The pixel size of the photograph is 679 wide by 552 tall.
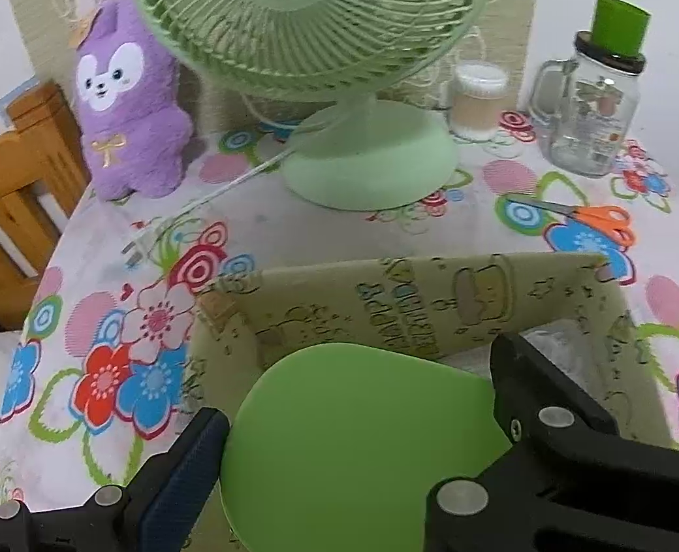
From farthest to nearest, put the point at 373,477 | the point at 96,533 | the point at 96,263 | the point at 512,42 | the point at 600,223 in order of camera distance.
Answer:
the point at 512,42, the point at 96,263, the point at 600,223, the point at 373,477, the point at 96,533

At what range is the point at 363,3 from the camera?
0.171 meters

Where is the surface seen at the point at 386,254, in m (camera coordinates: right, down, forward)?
(0.036, -0.017, 0.306)

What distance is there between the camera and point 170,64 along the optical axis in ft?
1.061

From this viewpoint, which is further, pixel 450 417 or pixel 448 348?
pixel 448 348

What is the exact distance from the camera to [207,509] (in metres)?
0.128

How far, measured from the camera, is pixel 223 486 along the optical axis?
9.7 cm

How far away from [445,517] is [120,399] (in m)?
0.272

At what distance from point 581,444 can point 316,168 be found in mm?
331

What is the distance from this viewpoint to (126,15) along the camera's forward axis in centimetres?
29.5

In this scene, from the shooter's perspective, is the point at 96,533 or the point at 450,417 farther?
the point at 450,417

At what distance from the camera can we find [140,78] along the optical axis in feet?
1.019

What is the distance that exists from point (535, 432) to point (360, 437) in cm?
5.1

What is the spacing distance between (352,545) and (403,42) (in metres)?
0.235

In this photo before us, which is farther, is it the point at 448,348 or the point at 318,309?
the point at 448,348

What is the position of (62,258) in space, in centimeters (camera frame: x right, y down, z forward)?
(-29.7, -2.3, 35.4)

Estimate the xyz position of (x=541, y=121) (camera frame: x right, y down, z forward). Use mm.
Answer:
(214, -172, 374)

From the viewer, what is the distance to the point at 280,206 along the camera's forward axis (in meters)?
0.354

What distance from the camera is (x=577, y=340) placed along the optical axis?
0.178 meters

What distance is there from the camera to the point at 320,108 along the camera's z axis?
43.8 centimetres

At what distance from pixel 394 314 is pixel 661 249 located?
285 millimetres

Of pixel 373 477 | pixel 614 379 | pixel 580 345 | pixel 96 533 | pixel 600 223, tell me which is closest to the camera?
pixel 96 533

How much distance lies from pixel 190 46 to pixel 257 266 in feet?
0.570
